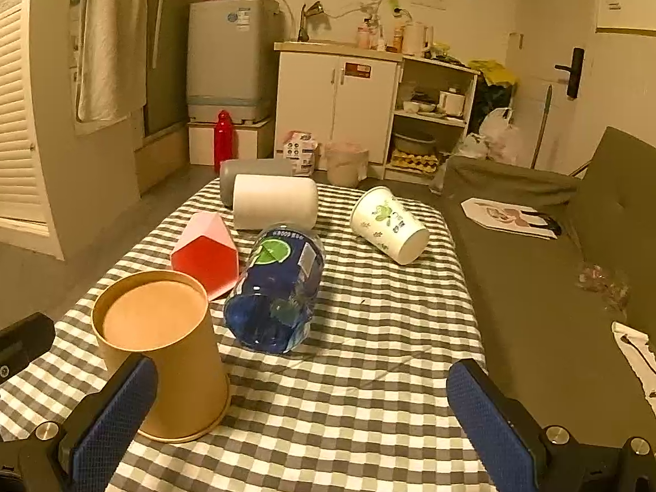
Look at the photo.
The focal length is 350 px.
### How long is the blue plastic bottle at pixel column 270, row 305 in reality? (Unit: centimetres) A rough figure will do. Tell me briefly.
My estimate is 11 cm.

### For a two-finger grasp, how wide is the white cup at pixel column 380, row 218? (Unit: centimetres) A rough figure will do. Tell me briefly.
I'd estimate 6 cm.

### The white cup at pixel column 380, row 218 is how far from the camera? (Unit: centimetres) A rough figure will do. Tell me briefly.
It's 40 cm away.

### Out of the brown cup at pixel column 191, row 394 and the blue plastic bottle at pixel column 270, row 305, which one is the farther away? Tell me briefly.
The blue plastic bottle is farther.

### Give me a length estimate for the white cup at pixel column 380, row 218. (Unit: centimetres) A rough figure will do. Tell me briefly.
10 cm.

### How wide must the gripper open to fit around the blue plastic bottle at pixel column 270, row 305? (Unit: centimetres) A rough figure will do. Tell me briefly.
That'd be about 6 cm.

